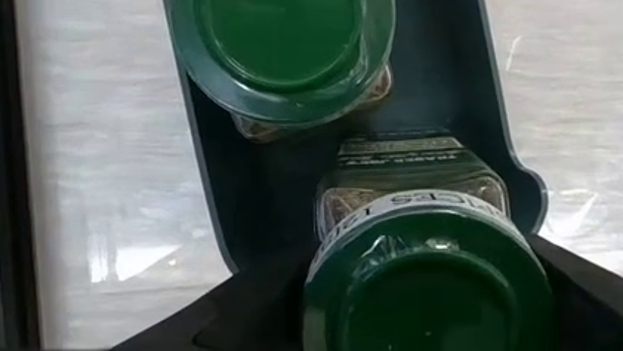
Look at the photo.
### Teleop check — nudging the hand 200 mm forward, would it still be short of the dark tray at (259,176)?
no

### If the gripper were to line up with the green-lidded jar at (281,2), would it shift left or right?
Looks like left.

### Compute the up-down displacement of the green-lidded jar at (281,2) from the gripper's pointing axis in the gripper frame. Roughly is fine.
Offset is 55 mm up.

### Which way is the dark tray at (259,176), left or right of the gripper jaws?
Hmm, left.

